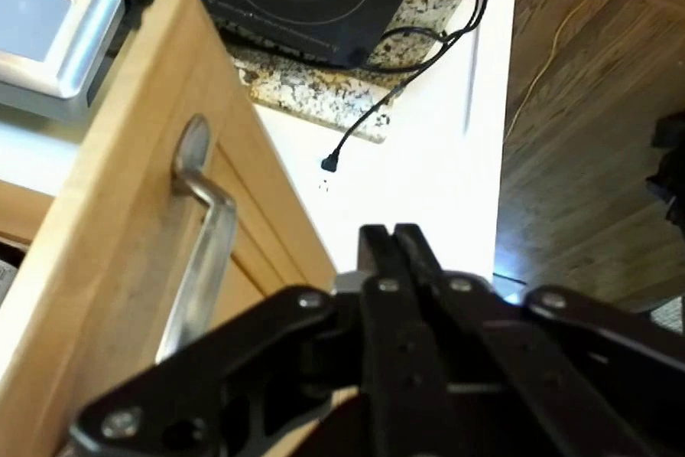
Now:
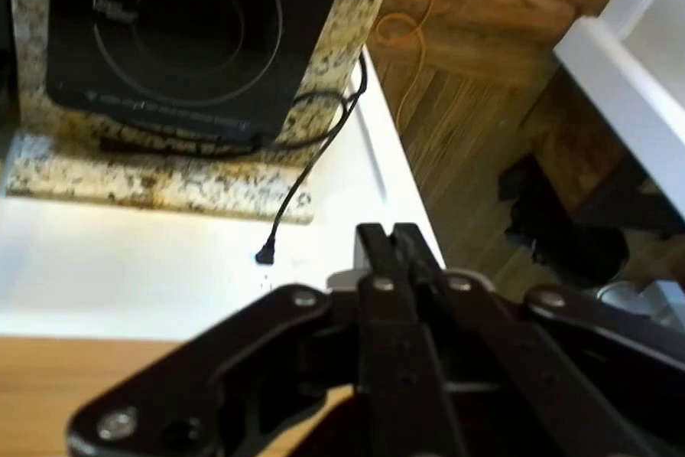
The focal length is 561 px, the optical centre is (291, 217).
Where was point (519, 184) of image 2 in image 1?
[680, 134]
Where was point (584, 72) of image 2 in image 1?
out of view
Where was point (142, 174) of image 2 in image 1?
[247, 68]
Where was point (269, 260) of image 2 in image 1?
[331, 168]
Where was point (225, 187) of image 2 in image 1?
[315, 94]
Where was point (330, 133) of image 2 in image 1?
[423, 65]
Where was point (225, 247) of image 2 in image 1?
[299, 147]
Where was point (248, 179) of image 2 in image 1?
[338, 91]
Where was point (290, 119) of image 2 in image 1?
[386, 46]
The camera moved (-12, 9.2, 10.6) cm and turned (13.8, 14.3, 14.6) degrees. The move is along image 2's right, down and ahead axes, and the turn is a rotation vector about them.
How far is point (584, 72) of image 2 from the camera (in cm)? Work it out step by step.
Same point in image 1: out of view, so can't triangulate
Estimated depth ~ 180.4 cm
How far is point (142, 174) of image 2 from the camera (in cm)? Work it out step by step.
Same point in image 1: (247, 68)
Lens distortion: small
With the camera's turn undone = (247, 68) rotated by (-13.8, -14.3, -14.6) degrees = (84, 236)
Disparity in y = 236 - 174 = 62 px
Pixels from centre = 236 - 217 = 19 px
Depth = (focal length * move down - pixels from centre * move ahead) / disparity = (561 * 9.2 - 19 * 10.6) / 62 = (5161.2 - 201.4) / 62 = 4959.8 / 62 = 80.0 cm
